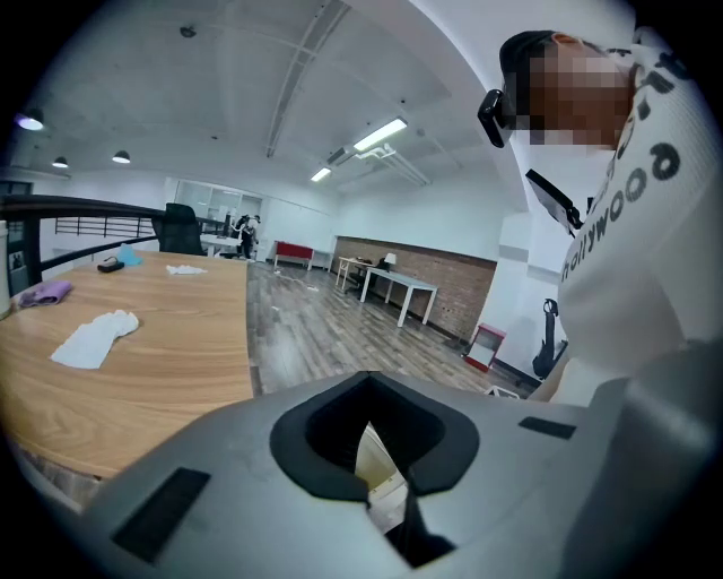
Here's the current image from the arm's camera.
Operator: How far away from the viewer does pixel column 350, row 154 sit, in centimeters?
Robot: approx. 285 cm
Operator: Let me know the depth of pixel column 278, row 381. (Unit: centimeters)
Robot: approx. 106 cm
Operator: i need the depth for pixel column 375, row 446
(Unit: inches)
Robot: approx. 19 in
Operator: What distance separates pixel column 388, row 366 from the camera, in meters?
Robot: approx. 1.60 m
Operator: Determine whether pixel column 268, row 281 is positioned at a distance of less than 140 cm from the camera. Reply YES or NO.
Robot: NO
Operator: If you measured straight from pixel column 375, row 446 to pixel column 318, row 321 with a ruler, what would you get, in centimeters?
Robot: approx. 183 cm
